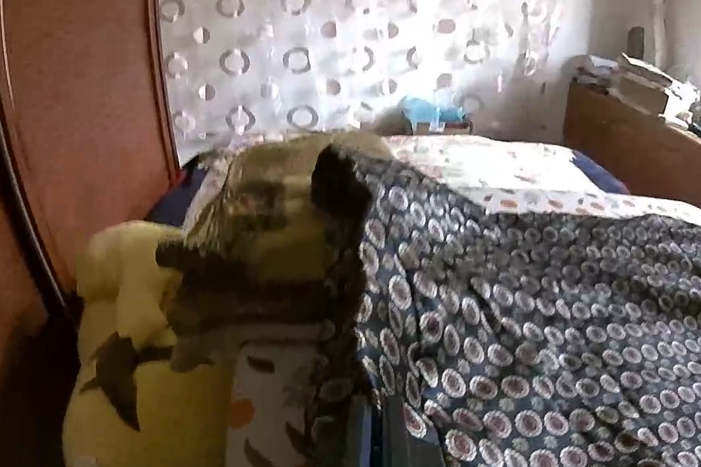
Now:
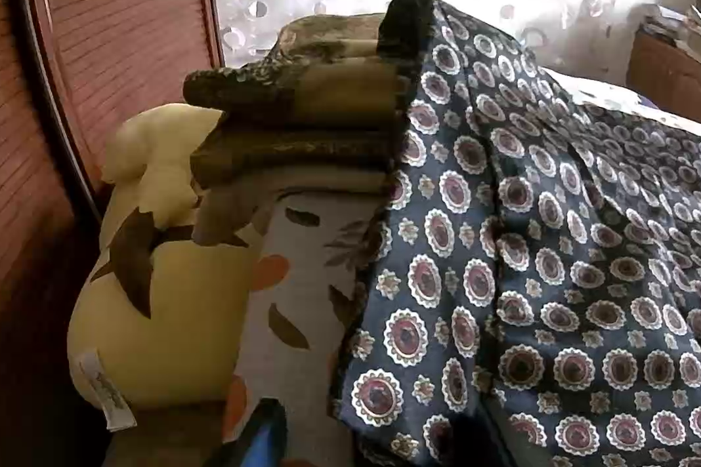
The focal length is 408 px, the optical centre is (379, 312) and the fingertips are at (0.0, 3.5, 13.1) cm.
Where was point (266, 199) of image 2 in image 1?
[230, 347]
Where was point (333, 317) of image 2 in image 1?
[291, 447]
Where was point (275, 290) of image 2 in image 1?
[246, 428]
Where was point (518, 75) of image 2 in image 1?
[429, 216]
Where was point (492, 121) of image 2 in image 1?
[411, 267]
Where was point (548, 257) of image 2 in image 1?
[451, 376]
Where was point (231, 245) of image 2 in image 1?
[202, 364]
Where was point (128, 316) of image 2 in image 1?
[119, 429]
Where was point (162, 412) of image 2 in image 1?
out of view
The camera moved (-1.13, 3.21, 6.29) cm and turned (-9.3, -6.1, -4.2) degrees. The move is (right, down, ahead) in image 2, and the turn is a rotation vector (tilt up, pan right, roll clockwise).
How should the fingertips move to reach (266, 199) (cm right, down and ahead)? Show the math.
In image 1: (230, 347)
Lens distortion: too large to triangulate
Depth ≈ 19.9 cm
Right of the camera ≈ -5.8 cm
Down from the camera ≈ -5.8 cm
From the fingertips = (right, down, depth) − fingertips = (-5.8, -5.8, 19.9) − (0.0, 3.5, 13.1) = (-5.8, -9.3, 6.8) cm
Between the fingers? no
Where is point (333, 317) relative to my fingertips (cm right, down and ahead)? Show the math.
In image 1: (291, 447)
Lens distortion: too large to triangulate
Depth ≈ 14.7 cm
Right of the camera = (x − centre x) × depth ÷ focal length = (333 − 379) × 14.7 ÷ 408 = -1.7 cm
Down from the camera = (y − centre y) × depth ÷ focal length = (317 − 312) × 14.7 ÷ 408 = 0.2 cm
From the fingertips = (right, down, depth) − fingertips = (-1.7, 0.2, 14.7) − (0.0, 3.5, 13.1) = (-1.7, -3.3, 1.6) cm
Between the fingers? no
